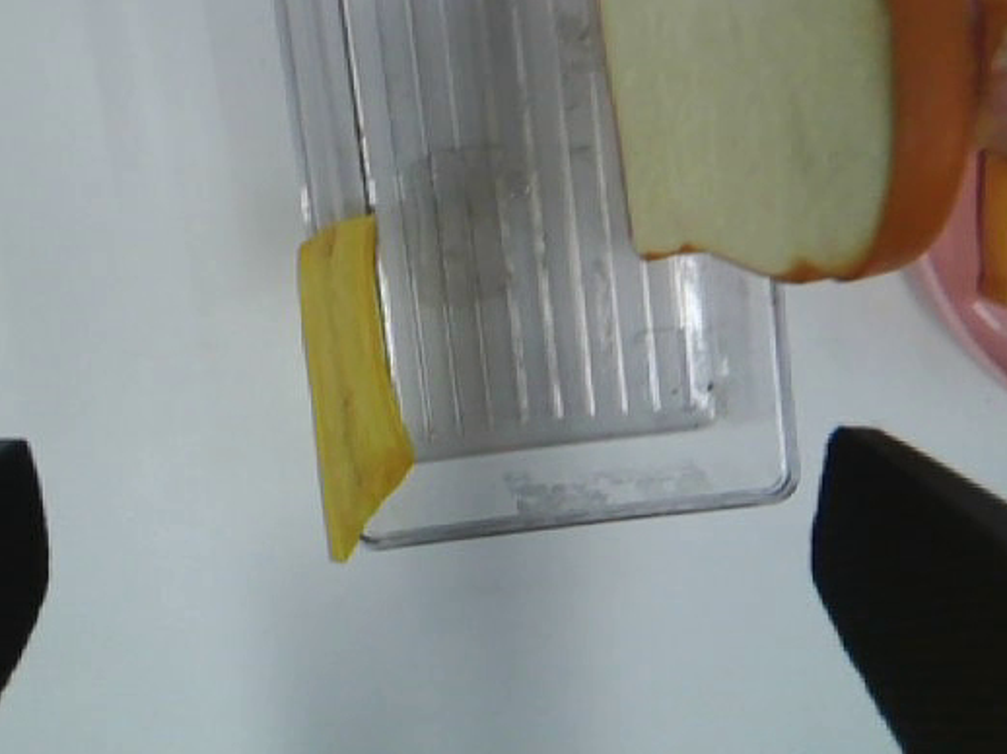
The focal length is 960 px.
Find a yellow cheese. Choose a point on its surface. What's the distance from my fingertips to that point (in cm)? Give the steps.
Where the fingertips would meet: at (429, 501), depth ≈ 12.1 cm
Yellow cheese: at (366, 455), depth ≈ 28.5 cm
Ahead = object depth - fingertip depth = 28.5 - 12.1 = 16.4 cm
Right of the fingertips ≈ -1.9 cm
Down from the fingertips ≈ 3.0 cm
Straight-line distance = √(ahead² + right² + down²) = √(16.4² + (-1.9)² + 3.0²) = 16.8 cm
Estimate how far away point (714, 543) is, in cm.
33.2
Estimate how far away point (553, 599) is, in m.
0.331
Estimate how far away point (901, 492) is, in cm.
10.3
